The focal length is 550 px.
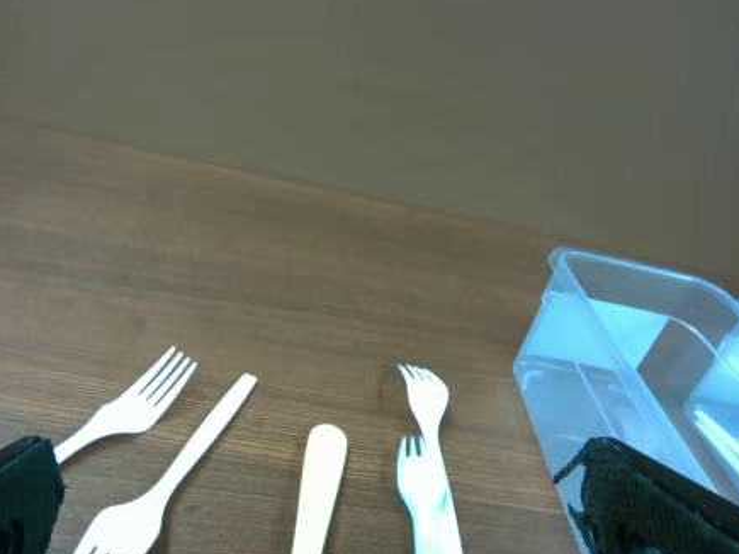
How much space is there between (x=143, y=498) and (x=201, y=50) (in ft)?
1.387

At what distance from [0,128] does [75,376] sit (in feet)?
1.192

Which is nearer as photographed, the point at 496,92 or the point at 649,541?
the point at 649,541

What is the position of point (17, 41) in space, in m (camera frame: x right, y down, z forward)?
(-0.339, -0.227, 0.498)

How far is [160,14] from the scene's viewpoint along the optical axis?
49.8cm

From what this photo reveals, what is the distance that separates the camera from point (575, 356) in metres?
0.347

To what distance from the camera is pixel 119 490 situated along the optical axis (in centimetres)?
25.6

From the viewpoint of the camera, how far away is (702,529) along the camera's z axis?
7.0 cm

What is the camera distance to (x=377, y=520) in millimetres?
286

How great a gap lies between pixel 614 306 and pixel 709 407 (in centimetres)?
9.7

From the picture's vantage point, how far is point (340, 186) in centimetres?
61.1

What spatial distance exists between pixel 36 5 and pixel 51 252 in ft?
0.870

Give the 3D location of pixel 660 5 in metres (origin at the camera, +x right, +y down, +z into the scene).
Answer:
(0.268, -0.251, 0.527)

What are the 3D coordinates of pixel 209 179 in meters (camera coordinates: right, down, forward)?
(-0.165, -0.101, 0.555)

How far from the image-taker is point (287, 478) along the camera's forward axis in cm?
29.0

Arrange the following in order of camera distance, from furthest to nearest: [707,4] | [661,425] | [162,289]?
[707,4], [162,289], [661,425]

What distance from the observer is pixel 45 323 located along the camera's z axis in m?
0.328

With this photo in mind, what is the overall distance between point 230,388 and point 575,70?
45.3cm

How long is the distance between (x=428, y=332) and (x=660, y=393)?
17.9 centimetres

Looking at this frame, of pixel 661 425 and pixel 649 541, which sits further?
pixel 661 425

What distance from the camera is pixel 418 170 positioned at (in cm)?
60.7

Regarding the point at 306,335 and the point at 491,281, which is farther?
the point at 491,281

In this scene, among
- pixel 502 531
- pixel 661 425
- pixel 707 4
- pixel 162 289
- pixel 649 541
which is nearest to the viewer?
pixel 649 541
